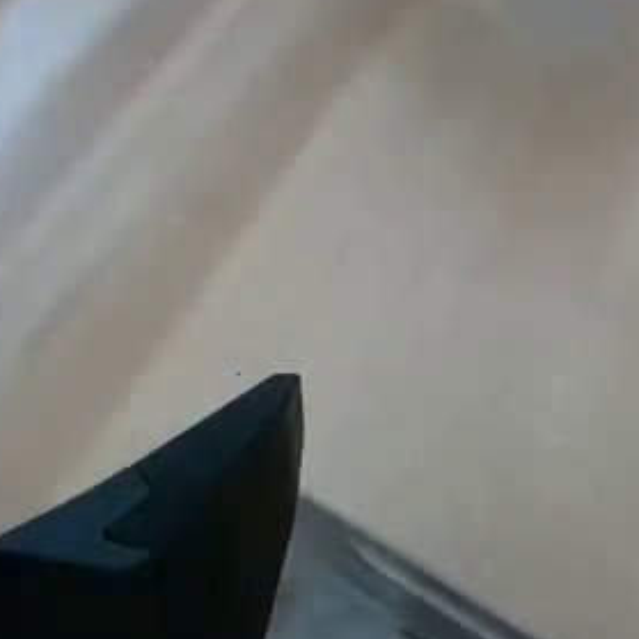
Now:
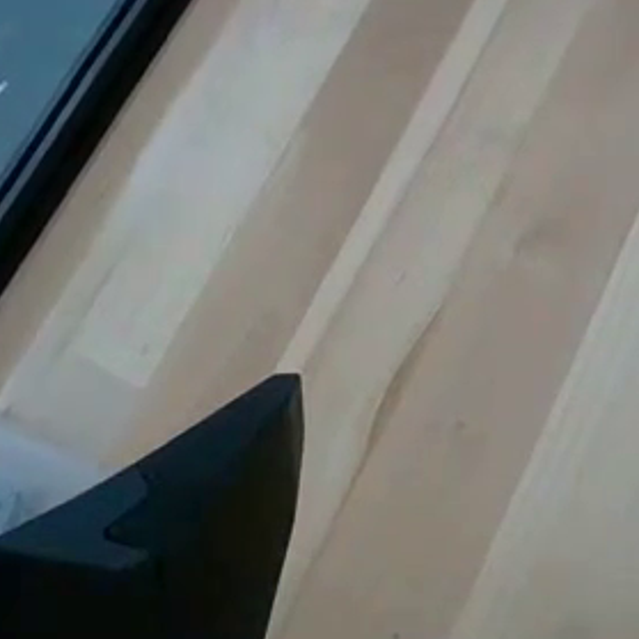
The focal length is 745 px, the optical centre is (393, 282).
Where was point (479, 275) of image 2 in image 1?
[140, 230]
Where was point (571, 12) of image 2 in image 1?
[255, 49]
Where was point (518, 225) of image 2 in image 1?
[178, 196]
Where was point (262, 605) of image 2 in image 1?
on the gripper
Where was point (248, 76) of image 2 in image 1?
out of view
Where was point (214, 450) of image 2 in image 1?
on the gripper
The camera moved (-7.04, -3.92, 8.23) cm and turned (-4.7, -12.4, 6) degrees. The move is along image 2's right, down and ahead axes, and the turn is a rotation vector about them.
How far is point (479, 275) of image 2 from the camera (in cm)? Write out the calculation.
In image 1: (140, 230)
Lens distortion: small
With the camera's turn undone = (140, 230) rotated by (4.7, 12.4, -6) degrees = (302, 190)
Shift in x = 302 - 479 = -177 px
Pixels from centre = 302 - 393 = -91 px
Depth = (focal length × move right - pixels from centre × move ahead) / shift = (745 × (-7.04) - (-91) × 8.23) / (-177) = (-5244.8 - (-748.93)) / (-177) = -4495.87 / (-177) = 25.4 cm
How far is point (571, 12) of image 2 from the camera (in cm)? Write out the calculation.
In image 1: (255, 49)
Lens distortion: small
With the camera's turn undone = (255, 49) rotated by (4.7, 12.4, -6) degrees = (389, -7)
Shift in x = 389 - 571 = -182 px
Pixels from centre = 389 - 393 = -4 px
Depth = (focal length × move right - pixels from centre × move ahead) / shift = (745 × (-7.04) - (-4) × 8.23) / (-182) = (-5244.8 - (-32.92)) / (-182) = -5211.88 / (-182) = 28.6 cm
